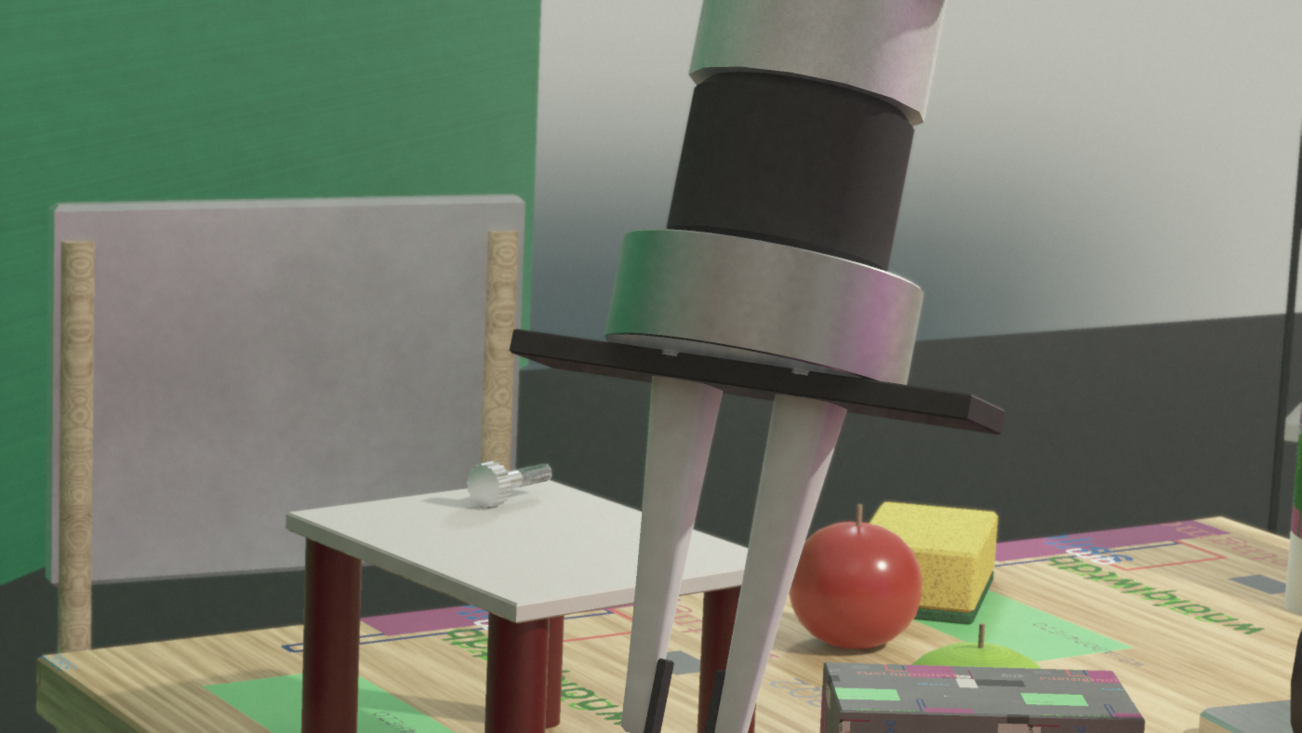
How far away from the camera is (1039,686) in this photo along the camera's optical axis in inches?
49.39

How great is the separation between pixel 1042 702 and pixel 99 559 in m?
1.613

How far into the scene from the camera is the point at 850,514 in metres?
5.325

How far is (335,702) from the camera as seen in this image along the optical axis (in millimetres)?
1349

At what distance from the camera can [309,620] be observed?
1.345 m

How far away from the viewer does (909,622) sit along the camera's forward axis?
156.2 centimetres

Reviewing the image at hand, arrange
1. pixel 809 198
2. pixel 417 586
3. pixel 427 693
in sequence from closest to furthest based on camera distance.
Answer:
pixel 809 198 → pixel 427 693 → pixel 417 586

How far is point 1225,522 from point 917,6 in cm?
117.4

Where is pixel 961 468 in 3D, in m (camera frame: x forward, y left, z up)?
(5.709, -0.554, -0.182)

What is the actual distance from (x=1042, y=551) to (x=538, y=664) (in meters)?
0.601

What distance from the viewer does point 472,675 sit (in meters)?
1.497

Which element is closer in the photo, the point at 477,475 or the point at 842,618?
the point at 477,475

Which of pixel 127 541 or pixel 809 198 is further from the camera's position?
pixel 127 541

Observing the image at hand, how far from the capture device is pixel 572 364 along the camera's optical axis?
0.765 metres

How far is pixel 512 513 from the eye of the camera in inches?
53.68

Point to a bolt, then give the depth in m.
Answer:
(500,482), 1.364 m

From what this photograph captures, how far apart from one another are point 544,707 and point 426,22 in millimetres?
4666

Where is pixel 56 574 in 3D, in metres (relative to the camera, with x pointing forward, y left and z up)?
(2.708, 0.504, -0.176)
